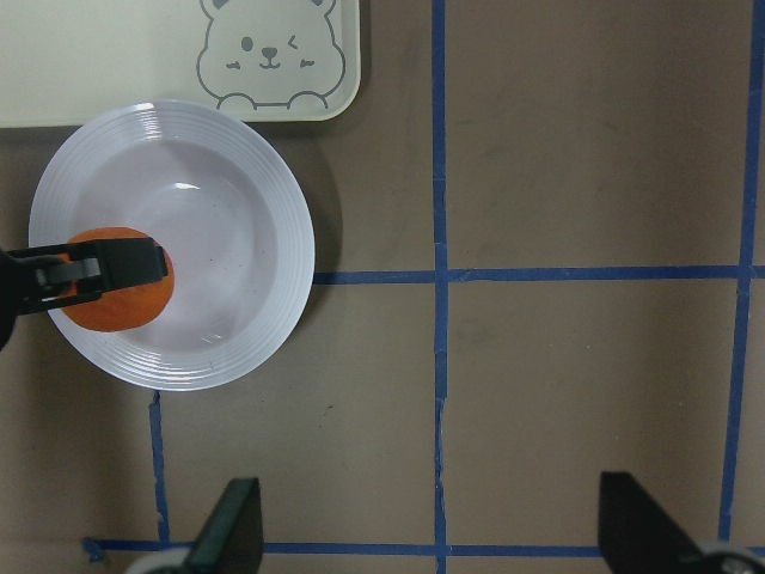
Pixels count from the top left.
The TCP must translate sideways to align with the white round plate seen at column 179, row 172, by 174 millimetres left.
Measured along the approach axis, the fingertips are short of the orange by 207 millimetres.
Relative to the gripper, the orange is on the left.
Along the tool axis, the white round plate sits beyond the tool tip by 286 millimetres.
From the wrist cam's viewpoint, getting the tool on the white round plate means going up.
